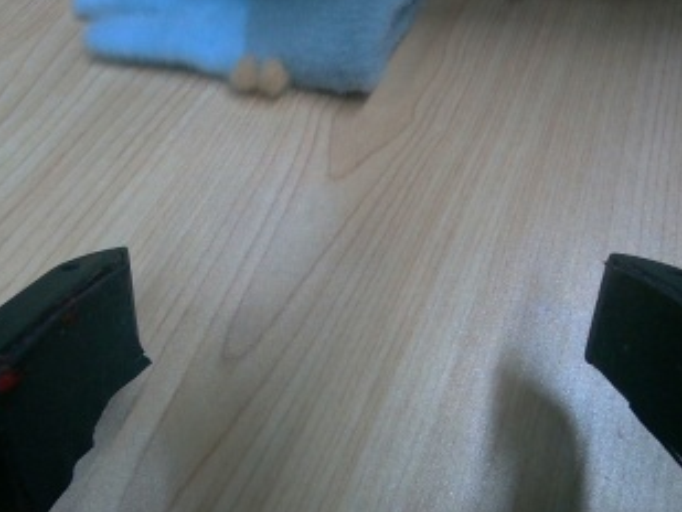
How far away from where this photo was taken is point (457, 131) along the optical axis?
146mm

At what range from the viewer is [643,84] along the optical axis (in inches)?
6.21

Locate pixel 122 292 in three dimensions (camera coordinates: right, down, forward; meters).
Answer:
(-0.037, 0.006, 0.080)

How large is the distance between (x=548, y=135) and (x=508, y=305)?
0.060 m

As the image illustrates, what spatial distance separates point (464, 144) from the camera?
14.4 centimetres

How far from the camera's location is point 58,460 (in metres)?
0.066

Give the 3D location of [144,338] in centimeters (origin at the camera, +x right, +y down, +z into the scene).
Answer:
(-4.7, 2.0, 11.1)

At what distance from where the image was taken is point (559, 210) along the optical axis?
5.19 inches

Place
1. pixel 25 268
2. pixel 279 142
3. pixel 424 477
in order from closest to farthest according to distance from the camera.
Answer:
pixel 424 477 < pixel 25 268 < pixel 279 142

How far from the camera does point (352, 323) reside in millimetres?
114

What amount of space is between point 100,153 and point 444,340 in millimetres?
113

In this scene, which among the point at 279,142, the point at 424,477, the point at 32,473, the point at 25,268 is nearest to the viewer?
the point at 32,473

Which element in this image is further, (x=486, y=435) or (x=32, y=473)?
(x=486, y=435)

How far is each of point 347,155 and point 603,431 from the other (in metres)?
0.093

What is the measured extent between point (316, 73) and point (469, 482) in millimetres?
117

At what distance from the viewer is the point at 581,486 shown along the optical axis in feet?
0.318

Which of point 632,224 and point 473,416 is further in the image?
point 632,224

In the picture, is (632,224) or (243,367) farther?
(632,224)

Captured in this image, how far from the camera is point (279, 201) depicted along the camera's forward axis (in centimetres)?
13.2

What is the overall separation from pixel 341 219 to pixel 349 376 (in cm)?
4.3

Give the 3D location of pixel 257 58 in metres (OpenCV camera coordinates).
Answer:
(-0.027, -0.063, 0.150)

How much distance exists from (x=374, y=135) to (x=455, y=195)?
3.1cm

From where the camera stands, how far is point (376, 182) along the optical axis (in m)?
0.136
